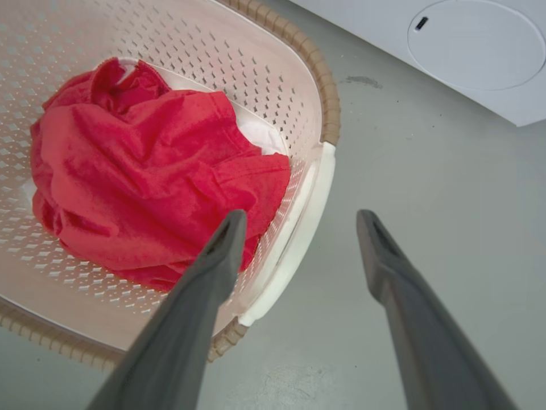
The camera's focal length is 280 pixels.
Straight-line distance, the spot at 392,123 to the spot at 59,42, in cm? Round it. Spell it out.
Thirty-seven centimetres.

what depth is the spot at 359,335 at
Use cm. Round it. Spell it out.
Thirty-two centimetres.

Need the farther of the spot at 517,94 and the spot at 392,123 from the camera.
The spot at 392,123.

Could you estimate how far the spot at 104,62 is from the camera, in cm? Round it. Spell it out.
Thirty centimetres.

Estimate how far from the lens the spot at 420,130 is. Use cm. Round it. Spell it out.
Thirty-three centimetres.

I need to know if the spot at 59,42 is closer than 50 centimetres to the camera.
Yes.

